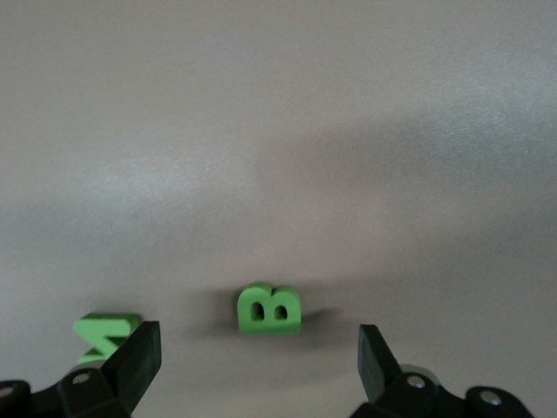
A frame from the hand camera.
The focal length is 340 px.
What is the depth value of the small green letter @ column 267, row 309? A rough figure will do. From the lens, the small green letter @ column 267, row 309 is about 17 centimeters away.
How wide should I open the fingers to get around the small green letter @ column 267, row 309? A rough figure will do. To grasp the small green letter @ column 267, row 309, the gripper must open about 3 centimeters.
